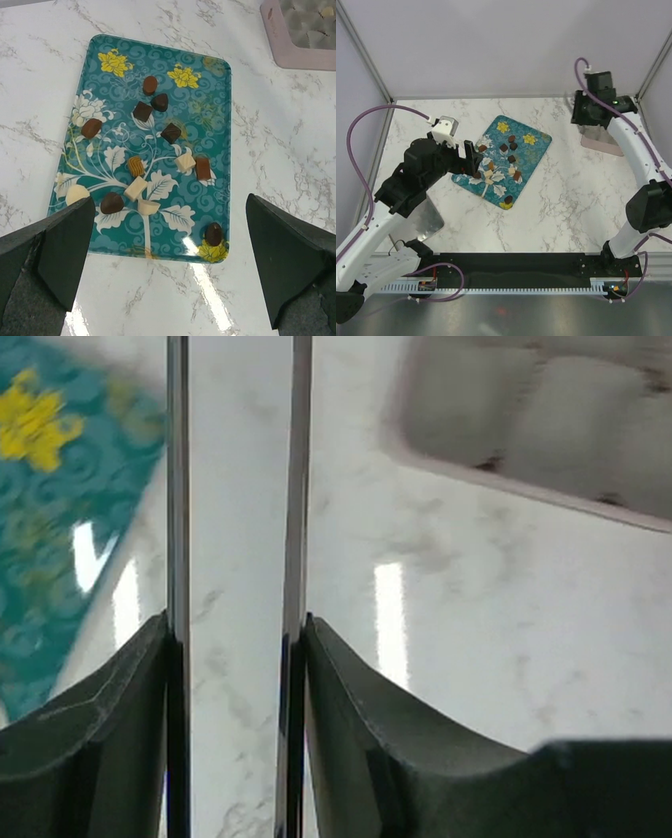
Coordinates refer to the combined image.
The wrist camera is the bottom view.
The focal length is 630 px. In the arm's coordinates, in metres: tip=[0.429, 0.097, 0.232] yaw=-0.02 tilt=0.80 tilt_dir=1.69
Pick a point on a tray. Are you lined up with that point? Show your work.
Tray: at (40, 528)
Where the gripper would land if it went straight down: (292, 549)
Gap right in the image ≈ -0.155 m
Gap up in the image ≈ 0.013 m
Image right, in the arm's axes = (cos(yaw), sin(yaw)) = (cos(-0.02), sin(-0.02)) = (1.000, -0.020)
Image up, in the arm's axes = (-sin(yaw), cos(yaw)) = (0.020, 1.000)
Move = gap right * image right + gap up * image up = -0.155 * (1.000, -0.020) + 0.013 * (0.020, 1.000) = (-0.155, 0.016) m
New position = tip + move = (0.429, 0.097) + (-0.155, 0.016) = (0.274, 0.113) m
Length of the move = sqrt((-0.155)^2 + 0.016^2) = 0.156 m
Lined up (within 0.02 m)? 0.156 >= 0.02, so no
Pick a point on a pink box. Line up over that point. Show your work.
Pink box: at (597, 336)
Where the gripper would land if it went straight down: (292, 549)
Gap right in the image ≈ 0.155 m
Gap up in the image ≈ 0.110 m
Image right, in the arm's axes = (cos(yaw), sin(yaw)) = (cos(-0.02), sin(-0.02)) = (1.000, -0.020)
Image up, in the arm's axes = (-sin(yaw), cos(yaw)) = (0.020, 1.000)
Move = gap right * image right + gap up * image up = 0.155 * (1.000, -0.020) + 0.110 * (0.020, 1.000) = (0.157, 0.107) m
New position = tip + move = (0.429, 0.097) + (0.157, 0.107) = (0.586, 0.204) m
Length of the move = sqrt(0.157^2 + 0.107^2) = 0.190 m
Lined up before the move (within 0.02 m)? 0.190 >= 0.02, so no
